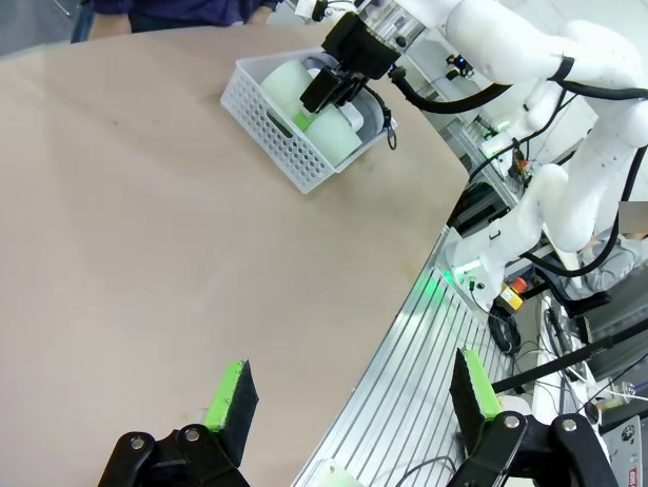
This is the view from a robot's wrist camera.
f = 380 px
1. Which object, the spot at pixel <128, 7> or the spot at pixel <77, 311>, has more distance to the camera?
the spot at pixel <128, 7>
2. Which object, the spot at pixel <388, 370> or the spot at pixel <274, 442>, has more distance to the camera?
the spot at pixel <388, 370>
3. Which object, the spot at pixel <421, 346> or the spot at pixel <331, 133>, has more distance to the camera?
the spot at pixel <421, 346>
